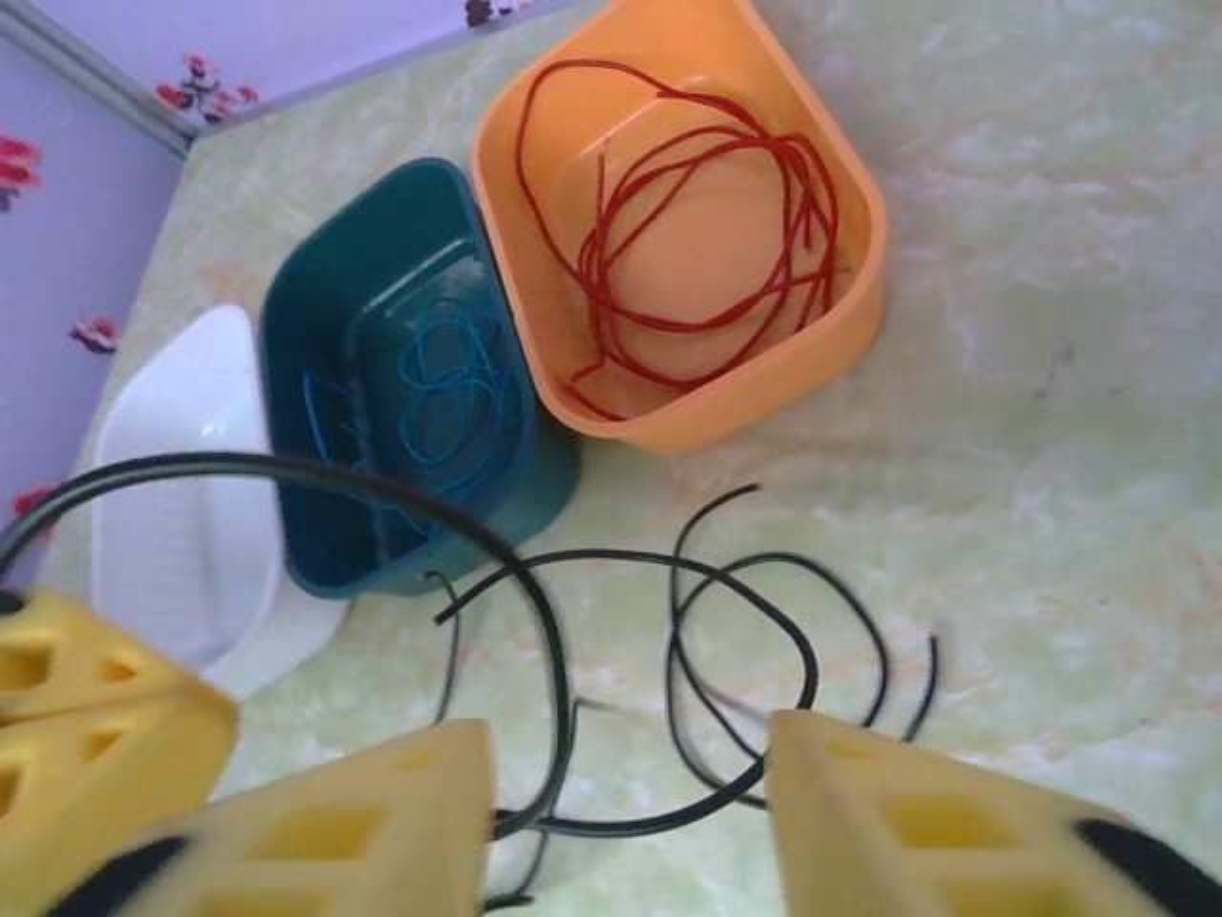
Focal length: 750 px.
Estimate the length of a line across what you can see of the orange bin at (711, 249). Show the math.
True span ≈ 16.4 cm
Opposite edges: (512, 307), (838, 126)
Span in the image = √((838 − 512)² + (307 − 126)²) = 373 px
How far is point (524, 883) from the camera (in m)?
0.335
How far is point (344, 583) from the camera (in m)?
0.380
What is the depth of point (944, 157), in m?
0.350
